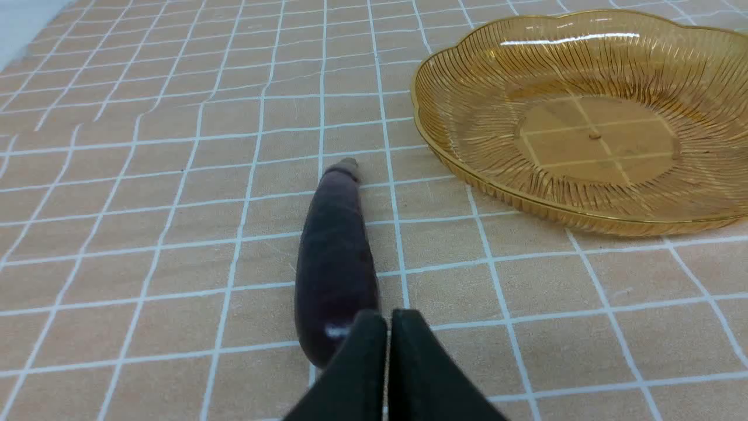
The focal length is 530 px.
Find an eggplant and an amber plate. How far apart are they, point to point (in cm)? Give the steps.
Eggplant: pixel (336, 273), depth ≈ 23.8 cm
Amber plate: pixel (580, 106), depth ≈ 38.2 cm
Gap in the image plane ≈ 19.6 cm
Depth gap = 38.2 - 23.8 = 14.4 cm
Distance = sqrt(gap in the image plane^2 + depth gap^2) = sqrt(19.6^2 + 14.4^2) = 24.3 cm
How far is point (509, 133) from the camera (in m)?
0.36
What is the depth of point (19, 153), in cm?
39.9
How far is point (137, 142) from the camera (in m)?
0.40
